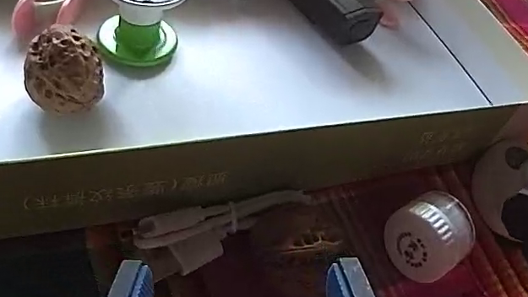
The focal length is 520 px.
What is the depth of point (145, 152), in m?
0.131
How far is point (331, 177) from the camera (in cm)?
17.4
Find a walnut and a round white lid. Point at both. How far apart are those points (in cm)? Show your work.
Walnut: pixel (62, 67), depth ≈ 15.6 cm
Round white lid: pixel (428, 235), depth ≈ 15.0 cm
Offset across the image ≈ 12.5 cm
Depth offset = 15.6 − 15.0 = 0.6 cm
Straight-line distance = √(offset across the image² + depth offset²) = √(12.5² + 0.6²) = 12.5 cm
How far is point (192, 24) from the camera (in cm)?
22.3
